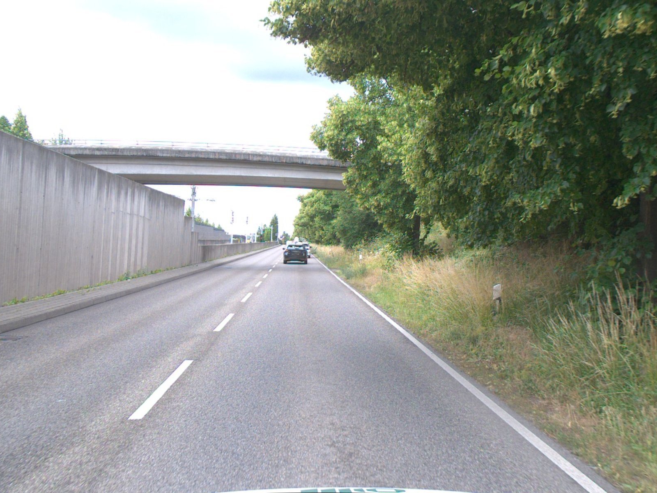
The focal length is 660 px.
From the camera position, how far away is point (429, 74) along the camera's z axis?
34.1ft

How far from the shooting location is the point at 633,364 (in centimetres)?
633

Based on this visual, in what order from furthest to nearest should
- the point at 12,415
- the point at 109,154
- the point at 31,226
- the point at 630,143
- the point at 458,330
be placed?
the point at 109,154
the point at 31,226
the point at 458,330
the point at 630,143
the point at 12,415

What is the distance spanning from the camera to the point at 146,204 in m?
25.3

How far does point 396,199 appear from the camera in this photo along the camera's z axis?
22.7 meters

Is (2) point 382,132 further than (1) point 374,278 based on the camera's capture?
No

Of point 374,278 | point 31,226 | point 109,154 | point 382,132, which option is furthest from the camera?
point 109,154

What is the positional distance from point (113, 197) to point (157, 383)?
1460 centimetres

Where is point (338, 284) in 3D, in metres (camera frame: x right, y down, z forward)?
(0.41, 1.41, 25.75)

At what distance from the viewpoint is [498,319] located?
33.3ft

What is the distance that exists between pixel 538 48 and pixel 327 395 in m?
3.94

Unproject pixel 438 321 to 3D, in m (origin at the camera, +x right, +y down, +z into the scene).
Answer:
(2.10, 1.35, 12.69)

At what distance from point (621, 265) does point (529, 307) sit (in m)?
2.61

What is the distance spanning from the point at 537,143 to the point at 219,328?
7144 mm

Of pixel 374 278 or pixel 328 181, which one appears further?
pixel 328 181

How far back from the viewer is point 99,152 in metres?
36.8

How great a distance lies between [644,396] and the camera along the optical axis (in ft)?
19.2

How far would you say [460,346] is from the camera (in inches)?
394

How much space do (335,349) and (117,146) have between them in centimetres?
3107

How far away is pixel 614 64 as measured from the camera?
6135mm

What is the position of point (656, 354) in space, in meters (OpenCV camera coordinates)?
(2.96, 0.93, 6.04)

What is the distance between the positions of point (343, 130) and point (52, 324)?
13.5 metres

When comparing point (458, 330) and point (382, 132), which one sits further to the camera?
point (382, 132)
